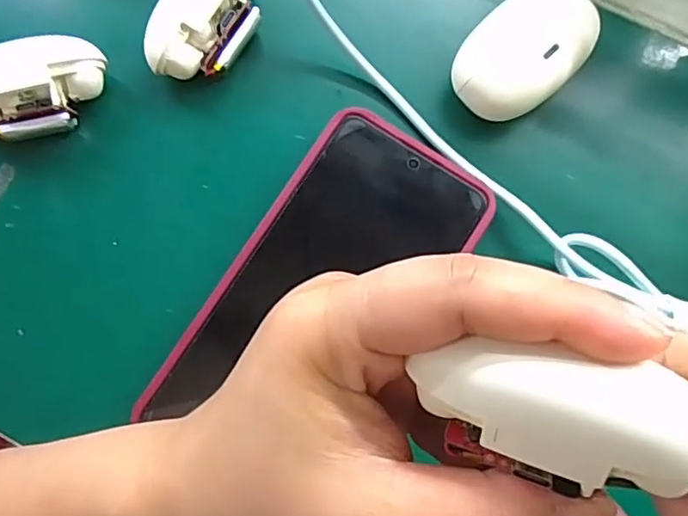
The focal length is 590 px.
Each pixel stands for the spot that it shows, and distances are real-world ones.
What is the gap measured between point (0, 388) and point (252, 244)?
12.7 cm

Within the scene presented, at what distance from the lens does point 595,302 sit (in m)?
0.12

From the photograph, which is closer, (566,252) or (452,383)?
(452,383)

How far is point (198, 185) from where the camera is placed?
26.3cm

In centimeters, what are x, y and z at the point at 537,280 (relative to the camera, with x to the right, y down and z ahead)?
(4.1, 0.5, 12.7)

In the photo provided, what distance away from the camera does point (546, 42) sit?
252mm

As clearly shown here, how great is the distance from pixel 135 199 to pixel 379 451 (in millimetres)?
171

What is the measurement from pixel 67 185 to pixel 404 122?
0.511 ft

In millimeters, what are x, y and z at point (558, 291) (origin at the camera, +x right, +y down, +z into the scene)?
(44, 7, 126)

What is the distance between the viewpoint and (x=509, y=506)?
5.49 inches

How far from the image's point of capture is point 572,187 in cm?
27.3

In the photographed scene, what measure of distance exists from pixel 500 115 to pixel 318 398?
0.550 feet

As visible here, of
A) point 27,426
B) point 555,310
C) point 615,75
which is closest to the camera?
point 555,310

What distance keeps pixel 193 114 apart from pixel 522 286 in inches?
7.54

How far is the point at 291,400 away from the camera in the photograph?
0.14m

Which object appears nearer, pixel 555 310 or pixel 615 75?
pixel 555 310

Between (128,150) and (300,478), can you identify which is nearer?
(300,478)

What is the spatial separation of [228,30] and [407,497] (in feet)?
0.66

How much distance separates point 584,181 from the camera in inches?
10.74

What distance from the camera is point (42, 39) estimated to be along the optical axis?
0.785ft

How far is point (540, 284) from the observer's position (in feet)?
0.42

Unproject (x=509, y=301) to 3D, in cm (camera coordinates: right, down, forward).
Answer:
(3.4, 0.9, 12.6)

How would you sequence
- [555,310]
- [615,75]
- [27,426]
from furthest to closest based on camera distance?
[615,75] → [27,426] → [555,310]
